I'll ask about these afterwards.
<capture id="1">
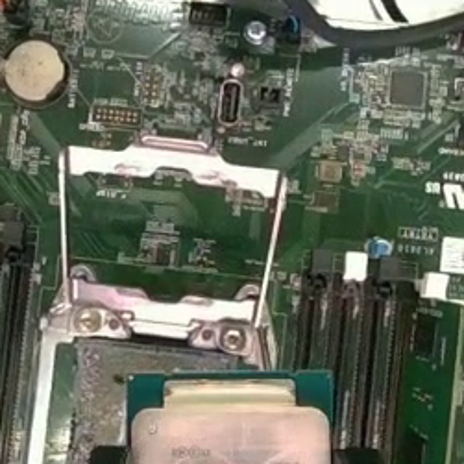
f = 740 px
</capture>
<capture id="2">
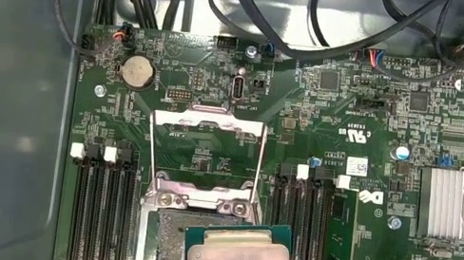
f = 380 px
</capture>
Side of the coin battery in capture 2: left.
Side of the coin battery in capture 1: left.
